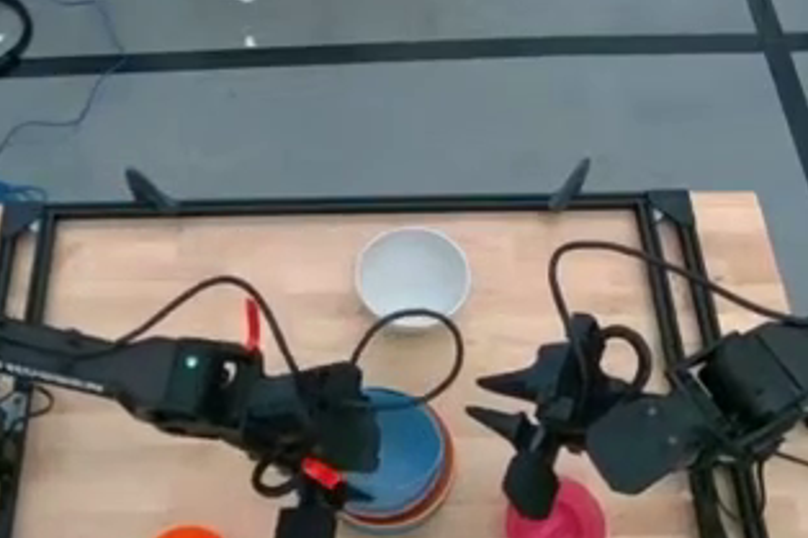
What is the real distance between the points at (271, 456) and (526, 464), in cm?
22.4
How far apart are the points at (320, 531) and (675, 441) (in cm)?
32.0
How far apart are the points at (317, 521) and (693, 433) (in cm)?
32.8
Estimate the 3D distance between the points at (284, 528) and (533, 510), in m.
0.230
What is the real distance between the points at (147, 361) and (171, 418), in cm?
5.0
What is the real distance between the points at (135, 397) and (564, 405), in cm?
33.6
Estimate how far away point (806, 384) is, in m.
0.593
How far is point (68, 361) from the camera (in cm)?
65.5
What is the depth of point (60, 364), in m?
0.653
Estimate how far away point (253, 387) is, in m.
0.678
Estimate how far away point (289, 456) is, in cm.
73.6
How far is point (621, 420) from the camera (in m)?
0.578
